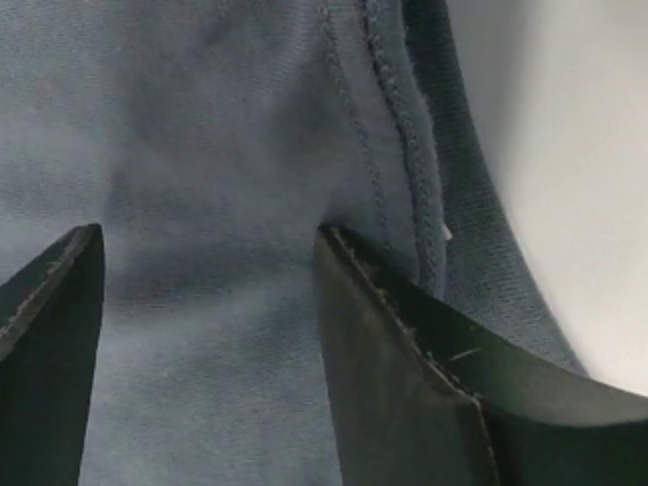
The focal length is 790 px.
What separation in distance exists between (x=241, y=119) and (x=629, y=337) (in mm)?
89

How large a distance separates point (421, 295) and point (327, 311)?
30 mm

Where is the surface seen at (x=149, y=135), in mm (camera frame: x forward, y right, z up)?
(157, -36, 22)

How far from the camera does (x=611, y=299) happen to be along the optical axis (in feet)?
0.552

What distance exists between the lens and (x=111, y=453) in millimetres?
190

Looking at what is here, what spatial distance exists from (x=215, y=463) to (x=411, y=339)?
0.102 m

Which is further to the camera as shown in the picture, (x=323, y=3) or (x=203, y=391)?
(x=203, y=391)

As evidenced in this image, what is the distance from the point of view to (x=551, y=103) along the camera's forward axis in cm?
15.5

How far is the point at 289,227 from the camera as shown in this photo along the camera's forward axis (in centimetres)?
16.3

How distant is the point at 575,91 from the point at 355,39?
0.047m

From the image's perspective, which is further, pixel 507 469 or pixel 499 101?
pixel 499 101

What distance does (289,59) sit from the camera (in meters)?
0.139

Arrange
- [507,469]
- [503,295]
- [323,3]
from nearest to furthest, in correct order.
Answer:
[507,469] → [323,3] → [503,295]

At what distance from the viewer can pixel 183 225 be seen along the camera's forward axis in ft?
0.553

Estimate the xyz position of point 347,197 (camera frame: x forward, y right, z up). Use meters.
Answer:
(0.153, 0.004, 0.009)

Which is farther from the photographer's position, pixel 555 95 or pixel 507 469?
pixel 555 95

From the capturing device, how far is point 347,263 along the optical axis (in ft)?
0.447

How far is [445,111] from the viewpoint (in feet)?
0.506

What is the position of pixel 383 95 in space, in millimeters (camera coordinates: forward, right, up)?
(136, 10, 26)

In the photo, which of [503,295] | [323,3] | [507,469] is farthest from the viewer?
[503,295]

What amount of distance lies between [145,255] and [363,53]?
70 mm

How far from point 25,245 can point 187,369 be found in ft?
0.155

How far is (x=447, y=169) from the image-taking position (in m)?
0.159
